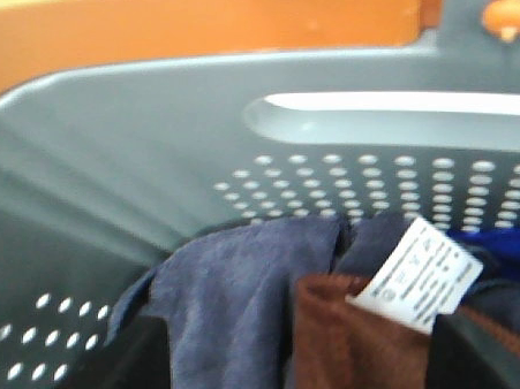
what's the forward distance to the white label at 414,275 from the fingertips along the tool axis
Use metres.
0.049 metres
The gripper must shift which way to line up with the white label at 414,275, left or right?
Right
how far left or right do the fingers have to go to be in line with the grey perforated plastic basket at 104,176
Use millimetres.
Left by 54 millimetres
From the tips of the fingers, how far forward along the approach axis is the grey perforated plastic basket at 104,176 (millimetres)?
55 millimetres
